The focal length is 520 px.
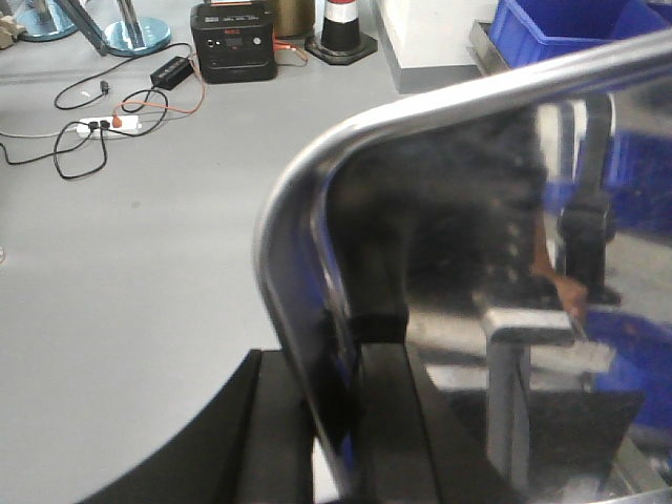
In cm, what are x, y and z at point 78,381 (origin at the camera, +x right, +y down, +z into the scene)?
(-56.7, 35.6, 121.1)

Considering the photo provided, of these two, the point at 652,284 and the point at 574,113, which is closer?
the point at 574,113

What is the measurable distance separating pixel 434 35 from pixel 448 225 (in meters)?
1.871

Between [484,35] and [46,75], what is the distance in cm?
168.9

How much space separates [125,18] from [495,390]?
7.905 feet

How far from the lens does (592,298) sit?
0.145 meters

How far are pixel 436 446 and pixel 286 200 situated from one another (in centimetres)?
5.7

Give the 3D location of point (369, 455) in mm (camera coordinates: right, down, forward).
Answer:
(8, 38, 86)

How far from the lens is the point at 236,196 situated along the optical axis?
162.1 centimetres

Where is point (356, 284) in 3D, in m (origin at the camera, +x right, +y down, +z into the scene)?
(0.008, 0.014, 0.129)

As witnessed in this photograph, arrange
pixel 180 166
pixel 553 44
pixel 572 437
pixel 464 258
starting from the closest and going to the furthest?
pixel 464 258
pixel 572 437
pixel 553 44
pixel 180 166

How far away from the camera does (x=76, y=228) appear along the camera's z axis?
1.537 meters

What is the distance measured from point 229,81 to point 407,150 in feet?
6.748

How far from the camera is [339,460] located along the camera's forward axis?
122 mm

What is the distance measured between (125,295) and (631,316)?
4.500 ft

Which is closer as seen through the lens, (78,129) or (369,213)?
(369,213)

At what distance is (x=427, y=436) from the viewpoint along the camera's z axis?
0.086m

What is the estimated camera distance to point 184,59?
208.9cm

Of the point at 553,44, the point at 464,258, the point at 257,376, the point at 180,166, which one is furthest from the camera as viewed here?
the point at 180,166

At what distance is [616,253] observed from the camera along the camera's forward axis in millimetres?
144

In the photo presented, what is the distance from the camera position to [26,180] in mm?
1685

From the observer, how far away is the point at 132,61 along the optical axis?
2184 mm
